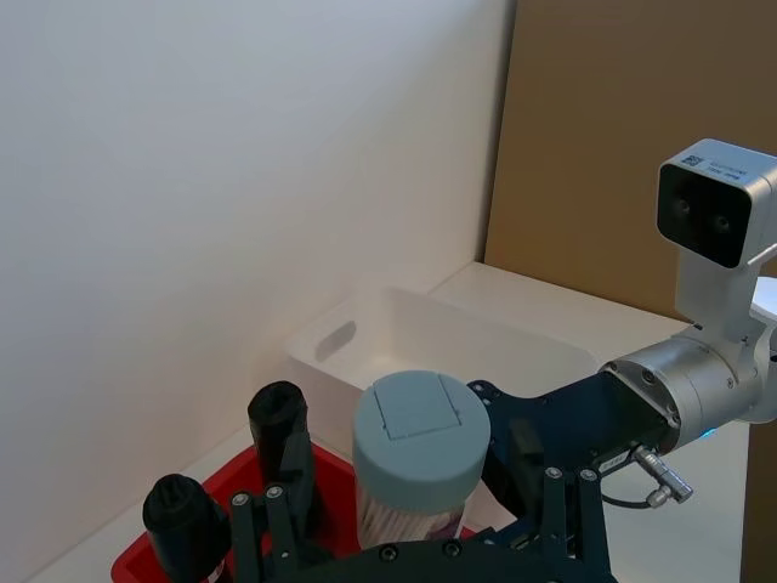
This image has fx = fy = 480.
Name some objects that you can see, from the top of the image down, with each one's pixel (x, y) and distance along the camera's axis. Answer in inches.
- white plastic bin: [375, 334]; 26.1 in
- red plastic tray: [334, 476]; 17.1 in
- black bottle: [190, 535]; 11.5 in

